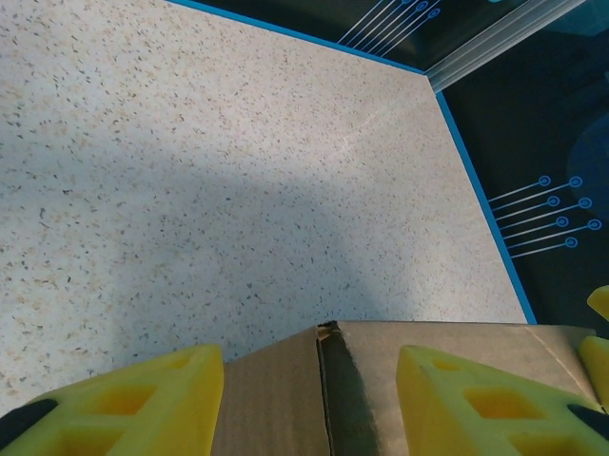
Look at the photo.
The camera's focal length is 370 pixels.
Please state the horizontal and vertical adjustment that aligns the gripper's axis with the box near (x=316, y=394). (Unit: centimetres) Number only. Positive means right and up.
(0.2, -1.2)
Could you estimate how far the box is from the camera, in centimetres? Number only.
9.8
